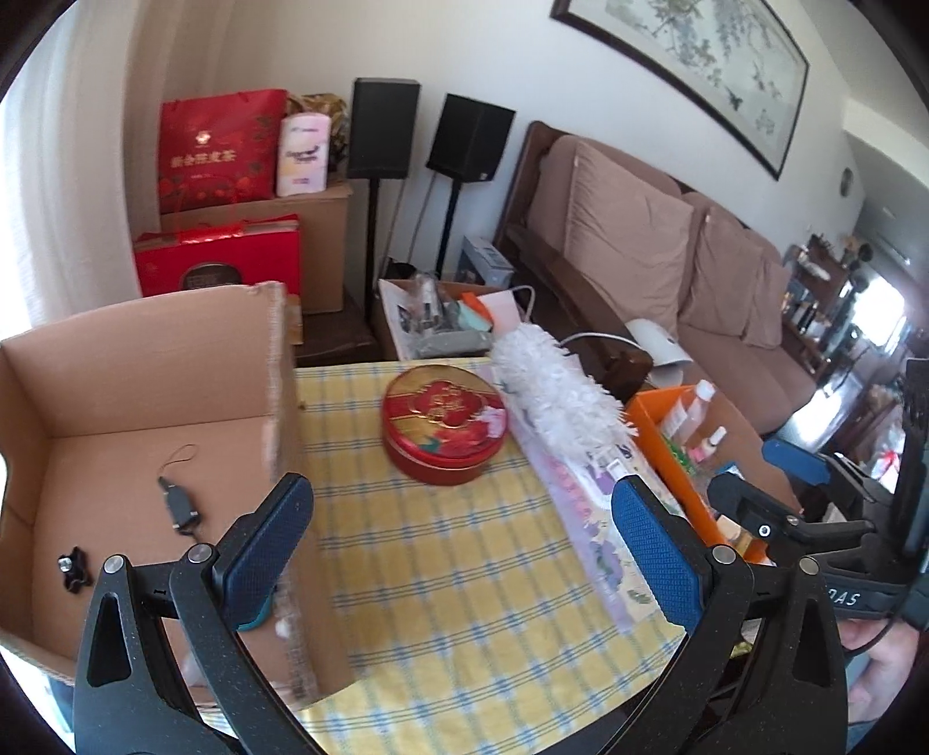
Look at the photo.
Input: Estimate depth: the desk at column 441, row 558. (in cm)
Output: roughly 25.3 centimeters
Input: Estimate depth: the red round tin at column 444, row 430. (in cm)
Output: roughly 28.8 centimeters
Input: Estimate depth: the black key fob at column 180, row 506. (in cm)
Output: roughly 20.5 centimeters
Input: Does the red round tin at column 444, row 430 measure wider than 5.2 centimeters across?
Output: yes
